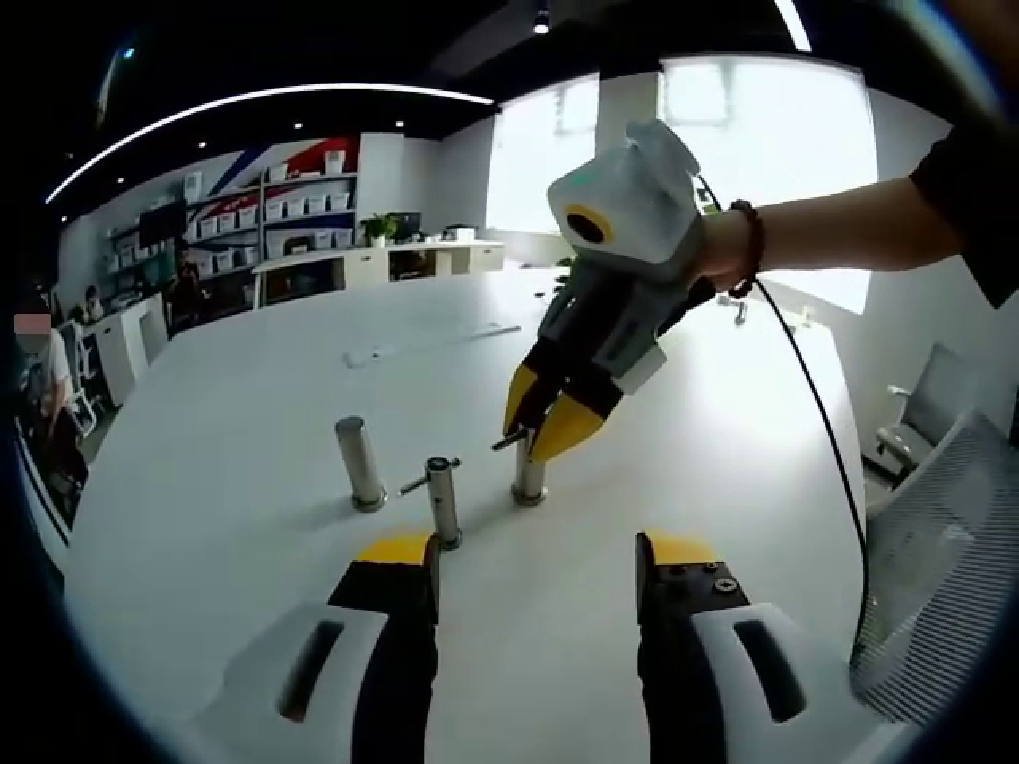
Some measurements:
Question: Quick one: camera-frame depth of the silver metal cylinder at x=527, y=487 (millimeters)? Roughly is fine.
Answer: Roughly 221 mm from the viewpoint.

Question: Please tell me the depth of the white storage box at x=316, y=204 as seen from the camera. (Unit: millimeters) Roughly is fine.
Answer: Maybe 3567 mm.

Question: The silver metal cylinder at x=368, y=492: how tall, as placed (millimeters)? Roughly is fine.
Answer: It's 65 mm tall.

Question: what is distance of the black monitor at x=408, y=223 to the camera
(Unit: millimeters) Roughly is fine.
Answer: It's about 3275 mm away.

